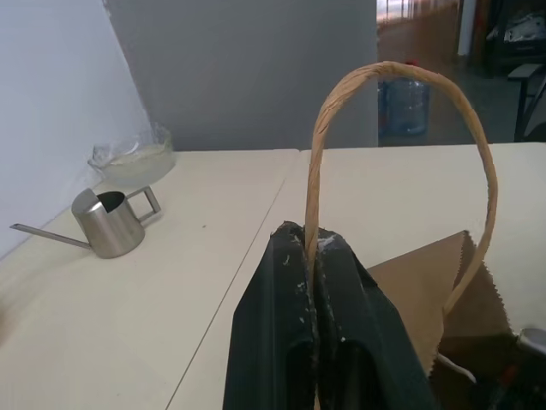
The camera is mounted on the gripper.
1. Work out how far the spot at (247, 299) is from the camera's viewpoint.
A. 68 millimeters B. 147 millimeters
A. 68 millimeters
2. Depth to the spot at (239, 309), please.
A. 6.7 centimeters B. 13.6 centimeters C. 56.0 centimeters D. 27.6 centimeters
A. 6.7 centimeters
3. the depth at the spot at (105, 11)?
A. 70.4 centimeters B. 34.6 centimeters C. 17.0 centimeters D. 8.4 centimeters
A. 70.4 centimeters
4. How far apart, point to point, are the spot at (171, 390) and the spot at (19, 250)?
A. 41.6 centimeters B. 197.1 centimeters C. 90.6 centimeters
A. 41.6 centimeters
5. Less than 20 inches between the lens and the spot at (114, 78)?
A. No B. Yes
A. No
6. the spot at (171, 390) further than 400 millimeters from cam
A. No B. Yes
A. No
